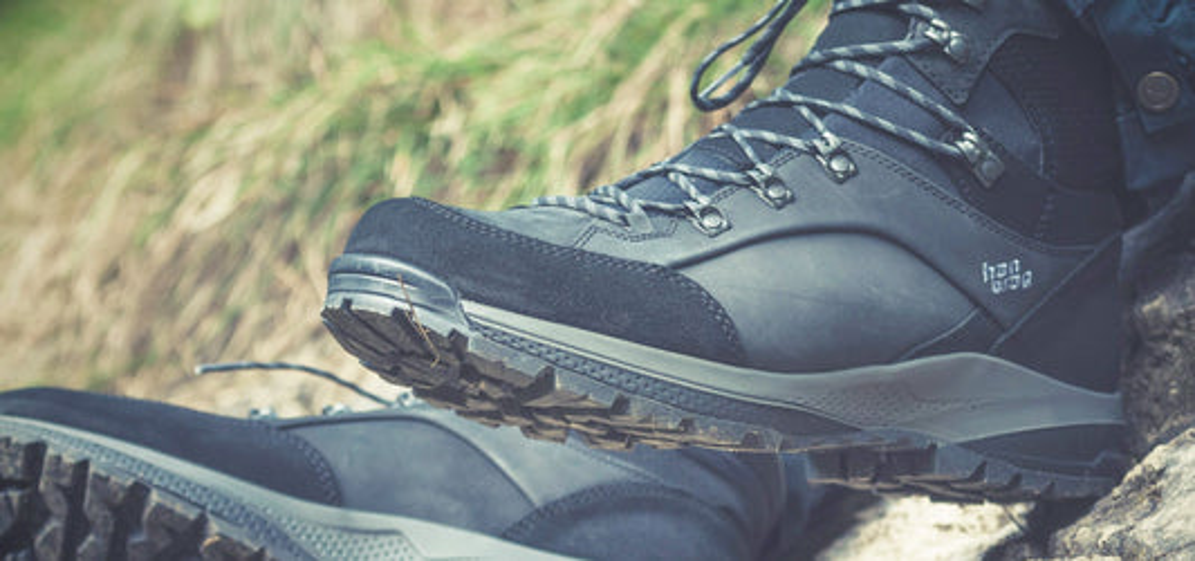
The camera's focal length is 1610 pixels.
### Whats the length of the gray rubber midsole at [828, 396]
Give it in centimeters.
30.9 centimeters

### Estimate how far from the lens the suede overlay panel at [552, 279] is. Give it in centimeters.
59.1 centimeters

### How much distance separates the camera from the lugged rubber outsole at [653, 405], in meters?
0.586 meters

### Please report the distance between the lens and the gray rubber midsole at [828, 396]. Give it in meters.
0.615 meters

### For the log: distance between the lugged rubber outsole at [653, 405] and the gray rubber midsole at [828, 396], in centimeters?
7.4 centimeters

